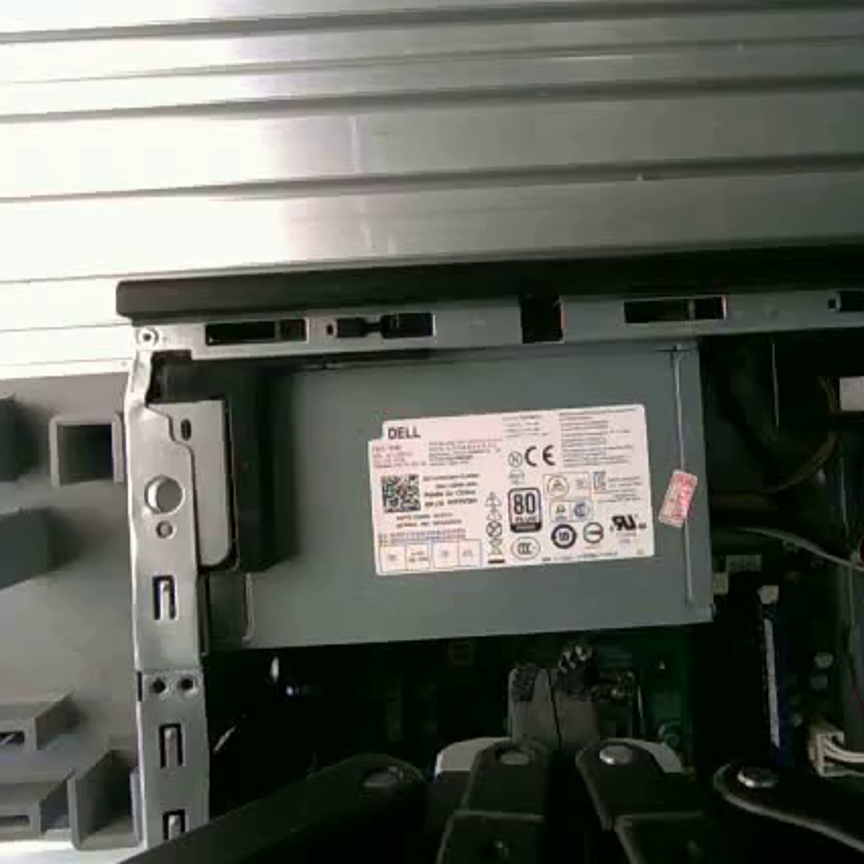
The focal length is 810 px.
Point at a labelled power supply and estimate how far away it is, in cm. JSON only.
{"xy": [482, 499], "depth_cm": 22.3}
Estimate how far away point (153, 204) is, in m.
0.380
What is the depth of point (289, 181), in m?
0.381
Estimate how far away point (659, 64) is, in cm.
38.6
